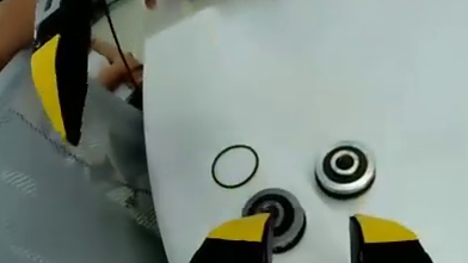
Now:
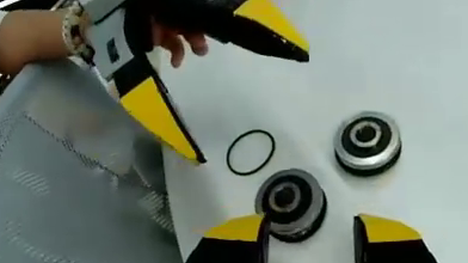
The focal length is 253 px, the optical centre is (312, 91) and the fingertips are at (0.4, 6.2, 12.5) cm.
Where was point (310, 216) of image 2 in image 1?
[292, 232]
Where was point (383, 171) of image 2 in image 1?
[360, 195]
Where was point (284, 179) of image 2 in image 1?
[268, 198]
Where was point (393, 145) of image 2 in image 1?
[369, 173]
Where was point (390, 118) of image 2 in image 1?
[368, 148]
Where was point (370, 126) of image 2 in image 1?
[349, 155]
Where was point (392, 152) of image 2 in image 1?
[368, 179]
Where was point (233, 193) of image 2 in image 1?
[219, 205]
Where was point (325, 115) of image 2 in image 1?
[306, 138]
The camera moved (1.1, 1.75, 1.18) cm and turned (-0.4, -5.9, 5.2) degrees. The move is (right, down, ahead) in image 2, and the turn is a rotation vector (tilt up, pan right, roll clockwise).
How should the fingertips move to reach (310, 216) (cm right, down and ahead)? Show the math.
In image 1: (292, 232)
Lens distortion: noticeable, but triangulation still works here
Corrected for the turn = (292, 232) rotated by (0.4, 5.9, -5.2) degrees = (331, 230)
Parallax in x = 331 - 310 = 21 px
Pixels from centre = 331 - 312 = 19 px
Depth = (focal length * move right - pixels from centre * move ahead) / parallax = (253 * 1.1 - 19 * 1.18) / 21 = (278.3 - 22.42) / 21 = 255.88 / 21 = 12.2 cm
Right of the camera ~ -0.1 cm
Down from the camera ~ 6.5 cm
Offset = (right, down, depth) - fingertips = (-0.1, 6.5, 12.2) - (0.4, 6.2, 12.5) = (-0.5, 0.3, -0.3) cm
Between the fingers? yes
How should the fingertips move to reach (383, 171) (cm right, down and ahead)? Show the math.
In image 1: (360, 195)
Lens distortion: too large to triangulate
Depth ~ 14.3 cm
Right of the camera ~ 4.3 cm
Down from the camera ~ 4.8 cm
Offset = (right, down, depth) - fingertips = (4.3, 4.8, 14.3) - (0.4, 6.2, 12.5) = (3.9, -1.4, 1.8) cm
Between the fingers? no
